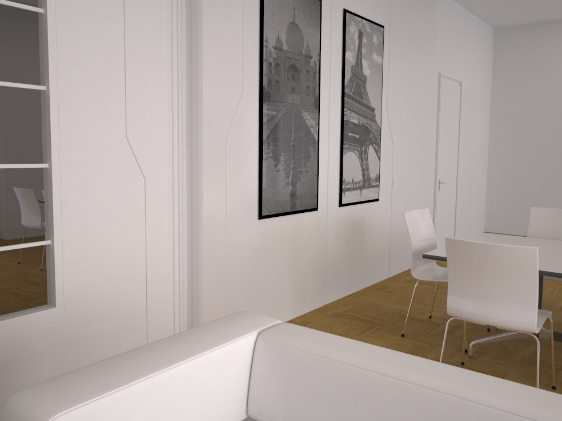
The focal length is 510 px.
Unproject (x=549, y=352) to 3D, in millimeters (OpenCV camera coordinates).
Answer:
(1881, 999, 3564)

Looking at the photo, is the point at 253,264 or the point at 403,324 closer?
the point at 253,264

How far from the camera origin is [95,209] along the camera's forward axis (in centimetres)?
289

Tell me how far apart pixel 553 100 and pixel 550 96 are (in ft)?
0.31

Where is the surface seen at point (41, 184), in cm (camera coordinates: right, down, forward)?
(-126, -14, 268)

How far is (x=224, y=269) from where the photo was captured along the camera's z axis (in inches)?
139

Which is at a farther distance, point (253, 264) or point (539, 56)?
point (539, 56)

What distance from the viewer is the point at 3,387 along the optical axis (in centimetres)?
258

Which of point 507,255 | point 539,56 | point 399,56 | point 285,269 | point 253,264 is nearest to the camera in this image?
point 507,255

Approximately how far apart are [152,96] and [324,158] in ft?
5.75

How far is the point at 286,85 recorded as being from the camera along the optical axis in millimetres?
3886

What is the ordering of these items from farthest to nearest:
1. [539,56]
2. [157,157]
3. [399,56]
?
[539,56] > [399,56] > [157,157]

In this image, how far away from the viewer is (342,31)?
14.7ft

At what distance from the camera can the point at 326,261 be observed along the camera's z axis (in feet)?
15.0

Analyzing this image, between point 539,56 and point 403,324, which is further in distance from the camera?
point 539,56

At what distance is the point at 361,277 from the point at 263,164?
1962mm

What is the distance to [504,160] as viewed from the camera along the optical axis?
8622 mm

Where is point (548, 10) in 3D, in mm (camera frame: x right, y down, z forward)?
(3955, -2959, 7374)

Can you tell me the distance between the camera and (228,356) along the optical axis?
1438 millimetres

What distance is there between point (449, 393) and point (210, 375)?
0.62 meters

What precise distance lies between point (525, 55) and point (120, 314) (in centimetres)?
788

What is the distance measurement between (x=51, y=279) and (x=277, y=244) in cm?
172

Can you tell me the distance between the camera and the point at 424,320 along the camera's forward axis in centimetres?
421
